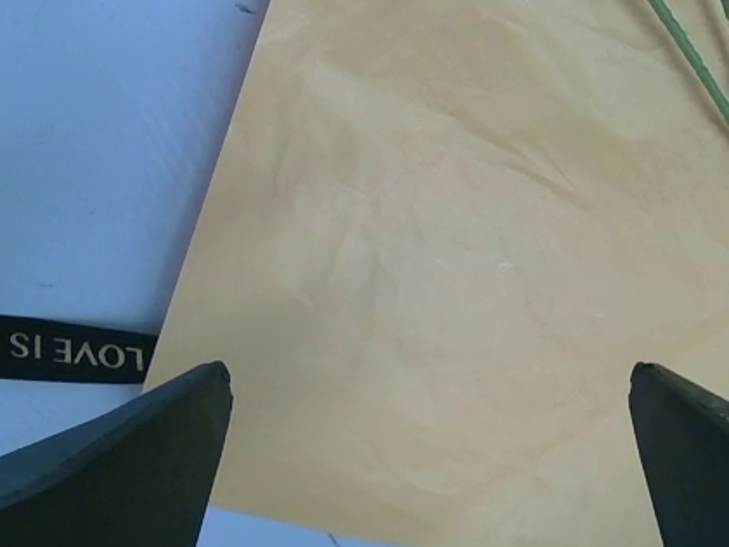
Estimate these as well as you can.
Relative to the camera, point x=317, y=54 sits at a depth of 263mm.
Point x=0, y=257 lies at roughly 267mm from the camera.
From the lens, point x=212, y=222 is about 269mm away.
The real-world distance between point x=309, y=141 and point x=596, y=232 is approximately 133mm.
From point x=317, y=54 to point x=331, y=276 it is 86mm.
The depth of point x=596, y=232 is 298mm.
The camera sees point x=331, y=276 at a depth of 282mm.
